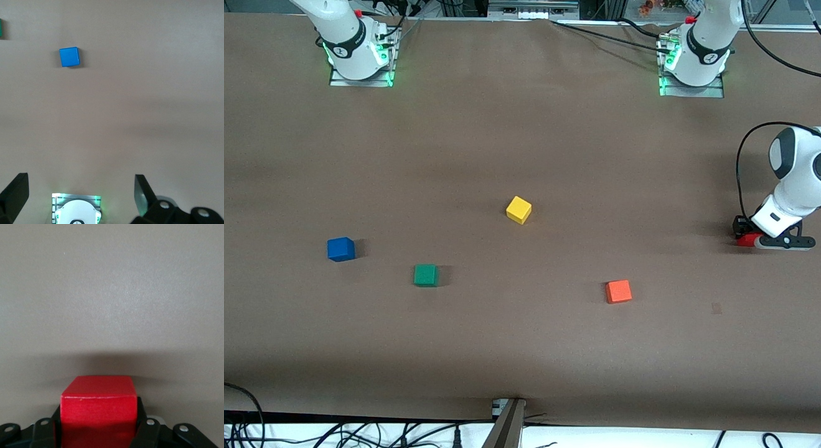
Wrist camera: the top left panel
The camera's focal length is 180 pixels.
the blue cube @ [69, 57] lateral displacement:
Left 59 mm.
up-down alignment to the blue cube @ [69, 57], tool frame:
Up 174 mm.
